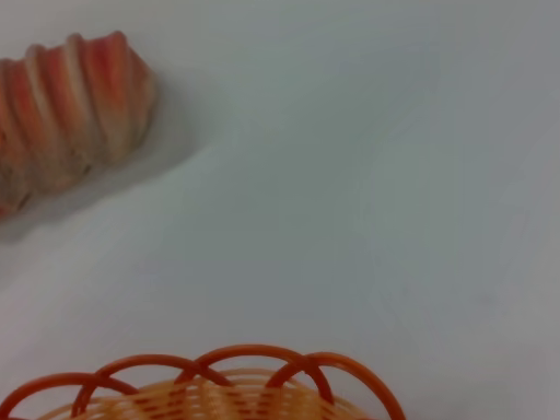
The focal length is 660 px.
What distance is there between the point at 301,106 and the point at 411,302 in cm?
10.2

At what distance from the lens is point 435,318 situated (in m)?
0.237

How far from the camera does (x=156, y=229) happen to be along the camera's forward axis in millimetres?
275

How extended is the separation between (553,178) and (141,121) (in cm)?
16.8

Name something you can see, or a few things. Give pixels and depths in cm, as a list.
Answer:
- bread (27, 109): 26.8 cm

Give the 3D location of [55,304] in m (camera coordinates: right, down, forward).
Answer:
(-0.089, 0.038, 0.267)

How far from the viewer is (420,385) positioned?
0.747 feet

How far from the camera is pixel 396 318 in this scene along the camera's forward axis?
240mm

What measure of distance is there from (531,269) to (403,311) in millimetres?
48

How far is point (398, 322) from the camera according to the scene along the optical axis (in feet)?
0.784

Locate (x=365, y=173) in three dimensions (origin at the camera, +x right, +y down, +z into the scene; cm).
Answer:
(3.5, -1.5, 27.0)

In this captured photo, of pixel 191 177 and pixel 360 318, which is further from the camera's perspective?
pixel 191 177

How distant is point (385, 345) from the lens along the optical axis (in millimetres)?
236

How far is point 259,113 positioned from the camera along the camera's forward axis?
294 millimetres

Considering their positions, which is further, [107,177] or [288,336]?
[107,177]

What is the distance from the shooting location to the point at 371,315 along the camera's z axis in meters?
0.242

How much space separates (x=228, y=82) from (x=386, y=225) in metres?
0.104
